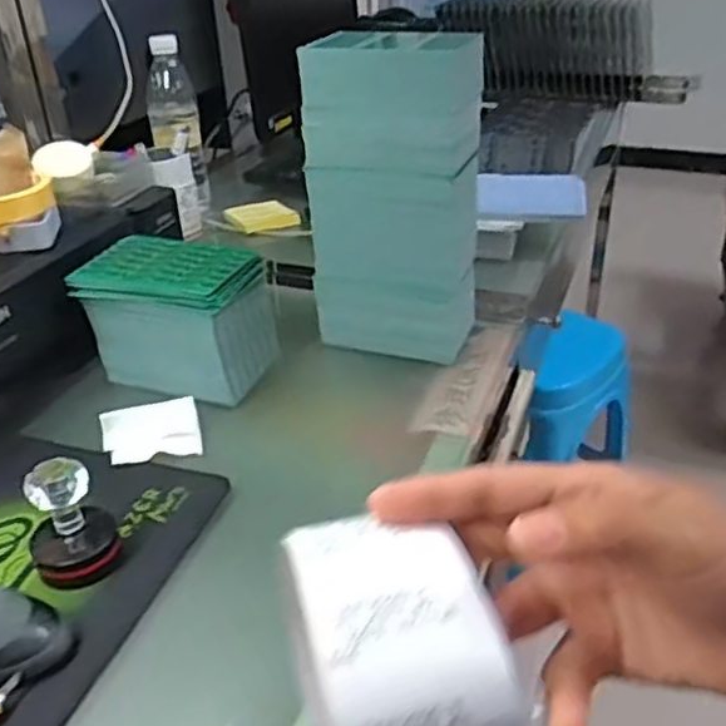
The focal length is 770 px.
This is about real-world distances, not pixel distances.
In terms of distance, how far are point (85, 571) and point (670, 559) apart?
37.7 cm

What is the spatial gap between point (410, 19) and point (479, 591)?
1.58 m

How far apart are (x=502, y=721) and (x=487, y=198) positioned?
77.7 cm

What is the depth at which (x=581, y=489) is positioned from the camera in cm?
27.1

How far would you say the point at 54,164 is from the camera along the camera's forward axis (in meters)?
0.79

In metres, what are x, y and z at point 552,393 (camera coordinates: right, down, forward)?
(0.307, 0.049, 1.243)

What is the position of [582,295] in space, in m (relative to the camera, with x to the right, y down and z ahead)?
(0.562, -0.173, 1.963)

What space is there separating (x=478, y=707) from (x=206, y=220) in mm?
893

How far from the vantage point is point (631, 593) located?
0.28 metres

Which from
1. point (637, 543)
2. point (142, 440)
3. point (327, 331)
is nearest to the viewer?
point (637, 543)

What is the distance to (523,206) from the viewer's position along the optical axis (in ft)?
2.97

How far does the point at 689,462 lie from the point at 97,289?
178.5 cm

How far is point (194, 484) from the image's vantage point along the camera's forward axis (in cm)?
57.1

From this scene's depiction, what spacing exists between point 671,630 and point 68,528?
36.7cm

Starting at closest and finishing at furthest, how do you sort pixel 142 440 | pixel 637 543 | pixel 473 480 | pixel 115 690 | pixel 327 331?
pixel 637 543 < pixel 473 480 < pixel 115 690 < pixel 142 440 < pixel 327 331

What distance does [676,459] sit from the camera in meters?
2.05

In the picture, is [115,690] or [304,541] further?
[115,690]

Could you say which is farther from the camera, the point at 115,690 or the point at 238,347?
the point at 238,347

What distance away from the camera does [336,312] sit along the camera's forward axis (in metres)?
0.72

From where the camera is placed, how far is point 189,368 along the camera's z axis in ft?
2.13

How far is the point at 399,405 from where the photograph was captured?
0.77 m

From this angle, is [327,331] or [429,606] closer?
[429,606]

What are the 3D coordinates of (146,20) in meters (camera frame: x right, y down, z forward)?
(-0.460, -0.727, 1.644)
